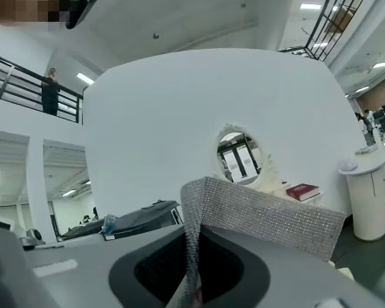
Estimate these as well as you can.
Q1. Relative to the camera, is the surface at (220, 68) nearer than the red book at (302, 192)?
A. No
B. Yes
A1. A

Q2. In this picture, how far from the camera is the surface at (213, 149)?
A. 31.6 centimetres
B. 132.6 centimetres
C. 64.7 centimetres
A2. B

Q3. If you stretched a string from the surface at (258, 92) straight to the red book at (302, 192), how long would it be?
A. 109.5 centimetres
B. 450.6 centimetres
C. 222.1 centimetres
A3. A

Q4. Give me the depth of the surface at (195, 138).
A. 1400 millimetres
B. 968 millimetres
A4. A

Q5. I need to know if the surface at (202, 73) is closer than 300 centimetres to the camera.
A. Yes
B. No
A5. A

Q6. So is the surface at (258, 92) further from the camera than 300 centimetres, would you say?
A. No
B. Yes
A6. A

